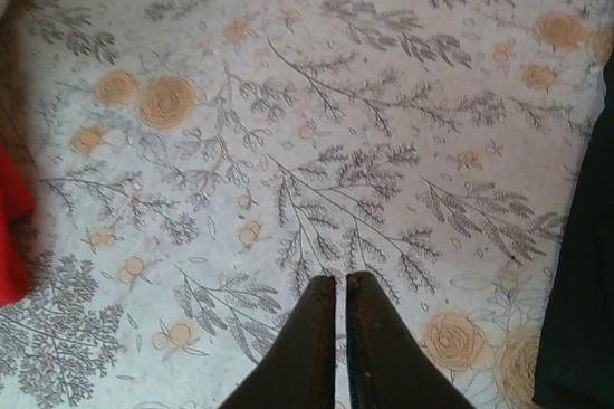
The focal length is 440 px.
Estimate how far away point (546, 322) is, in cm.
20.9
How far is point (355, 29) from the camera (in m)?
0.289
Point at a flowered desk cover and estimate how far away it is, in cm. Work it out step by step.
Position in the image: (261, 83)
Opposite edges: (7, 144), (584, 144)
Span in pixels = 584 − 7 = 577 px
Physical span ≈ 35.7 cm
Depth = focal length × physical span / span in pixels = 440 × 35.7 / 577 = 27.2 cm
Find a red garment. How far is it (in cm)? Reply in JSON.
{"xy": [1, 195], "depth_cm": 24.0}
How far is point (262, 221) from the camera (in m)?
0.245
